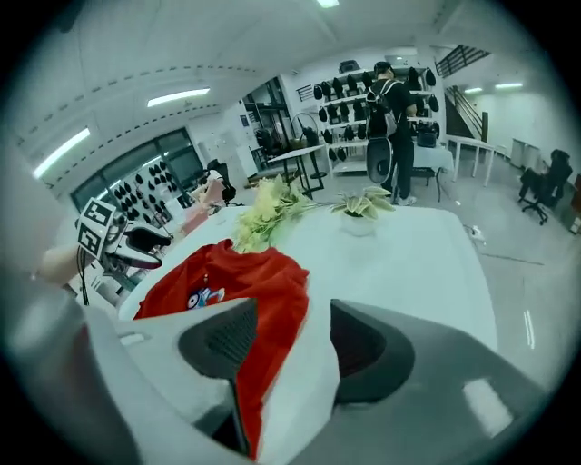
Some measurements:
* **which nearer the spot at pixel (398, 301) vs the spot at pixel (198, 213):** the spot at pixel (398, 301)
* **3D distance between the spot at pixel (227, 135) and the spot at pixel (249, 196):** 2.10 metres
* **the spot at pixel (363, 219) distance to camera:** 0.20 metres
